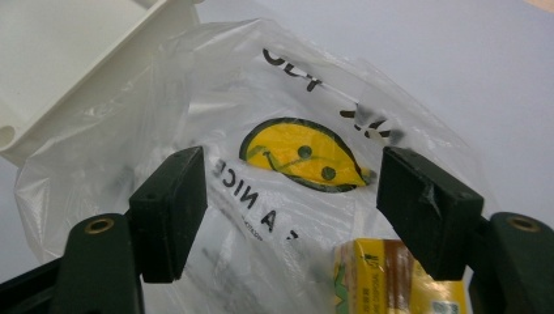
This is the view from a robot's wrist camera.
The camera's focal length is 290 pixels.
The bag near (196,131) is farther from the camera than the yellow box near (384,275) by 0.138 m.
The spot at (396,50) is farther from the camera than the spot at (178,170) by 0.181 m.
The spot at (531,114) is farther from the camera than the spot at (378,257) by 0.121 m.
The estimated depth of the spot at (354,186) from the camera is 0.228 m.
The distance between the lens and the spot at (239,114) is 0.253 m.
